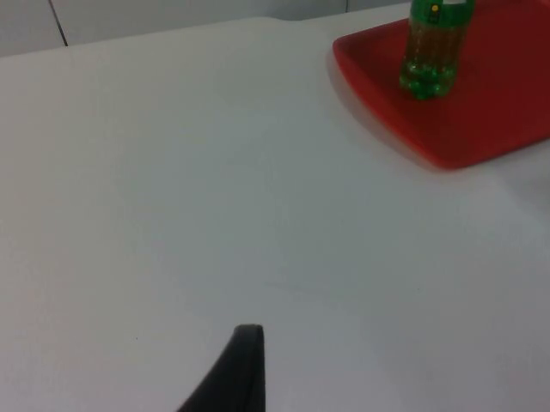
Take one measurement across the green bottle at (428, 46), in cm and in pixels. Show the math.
Actual size ≈ 5.6 cm
Edge pixels: (407, 43), (459, 51)
Apparent size = √((459 − 407)² + (51 − 43)²) = 53 px
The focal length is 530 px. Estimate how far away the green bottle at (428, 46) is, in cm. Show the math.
Depth = focal length × actual size / apparent size = 530 × 5.6 / 53 = 56.0 cm
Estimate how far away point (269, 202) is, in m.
0.521
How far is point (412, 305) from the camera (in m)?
0.443
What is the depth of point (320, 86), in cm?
64.4
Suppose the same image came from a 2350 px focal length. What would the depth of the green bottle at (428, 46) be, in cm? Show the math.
Depth = focal length × actual size / apparent size = 2350 × 5.6 / 53 = 248.3 cm
